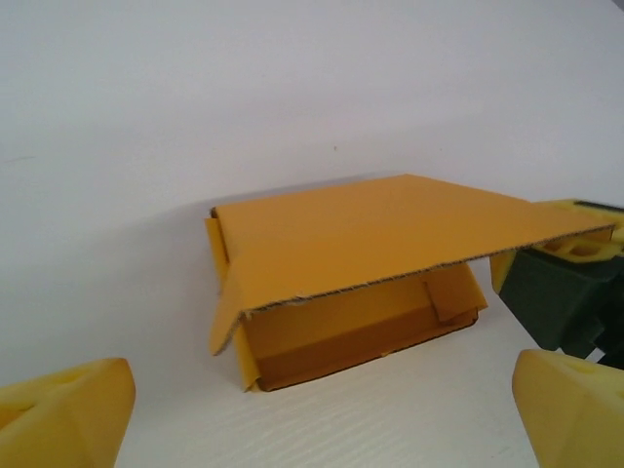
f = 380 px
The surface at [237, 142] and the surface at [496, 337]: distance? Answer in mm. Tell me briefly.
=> Around 251 millimetres.
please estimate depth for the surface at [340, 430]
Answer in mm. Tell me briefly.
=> Looks like 232 millimetres.
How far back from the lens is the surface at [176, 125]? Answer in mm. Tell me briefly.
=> 304 millimetres, roughly.
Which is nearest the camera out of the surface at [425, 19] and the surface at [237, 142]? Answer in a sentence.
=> The surface at [237, 142] is nearer the lens.
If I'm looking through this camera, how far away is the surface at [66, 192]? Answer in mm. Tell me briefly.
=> Roughly 259 millimetres.
